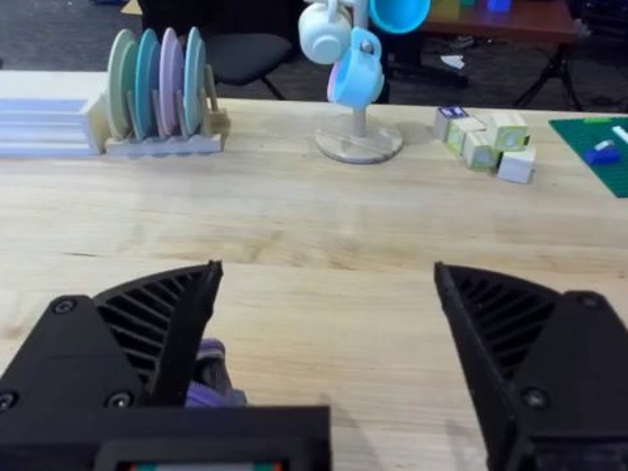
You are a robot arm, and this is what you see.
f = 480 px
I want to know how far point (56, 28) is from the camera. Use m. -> Point (56, 28) sits about 3.374 metres away.
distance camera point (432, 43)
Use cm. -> It's roughly 313.2 centimetres from the lens.
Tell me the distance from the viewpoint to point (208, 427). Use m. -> About 0.096 metres.
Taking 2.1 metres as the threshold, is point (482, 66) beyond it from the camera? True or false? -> True.
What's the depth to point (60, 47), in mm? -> Roughly 3085 millimetres.
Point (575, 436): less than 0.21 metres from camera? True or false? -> True.
